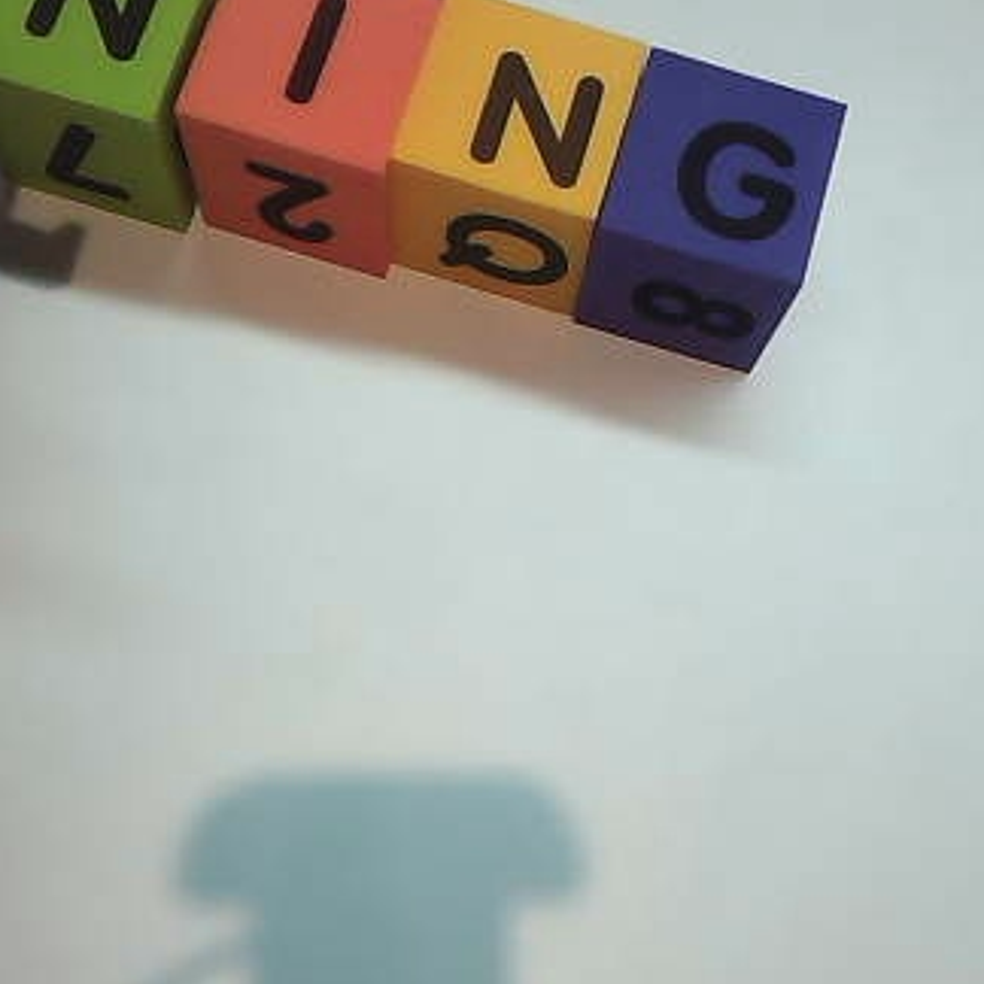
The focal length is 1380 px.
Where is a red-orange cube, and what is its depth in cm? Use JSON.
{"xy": [296, 95], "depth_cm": 32.7}
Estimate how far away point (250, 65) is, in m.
0.328
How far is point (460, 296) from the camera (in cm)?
37.4
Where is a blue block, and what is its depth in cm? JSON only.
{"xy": [706, 226], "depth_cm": 32.9}
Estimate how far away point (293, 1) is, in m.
0.333
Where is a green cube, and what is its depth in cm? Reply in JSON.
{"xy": [86, 19], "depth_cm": 32.7}
